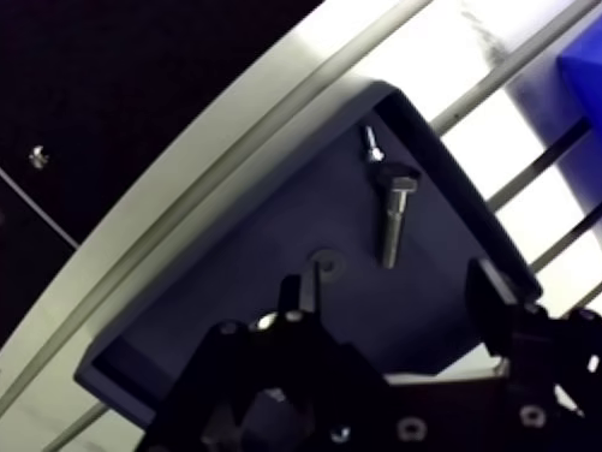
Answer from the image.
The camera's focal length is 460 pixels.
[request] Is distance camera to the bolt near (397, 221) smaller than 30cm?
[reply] yes
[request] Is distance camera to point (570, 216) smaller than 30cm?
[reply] yes
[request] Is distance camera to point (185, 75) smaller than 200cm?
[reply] yes
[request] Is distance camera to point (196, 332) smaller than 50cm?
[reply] yes
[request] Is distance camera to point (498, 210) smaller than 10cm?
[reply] no
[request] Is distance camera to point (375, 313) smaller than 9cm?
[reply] no
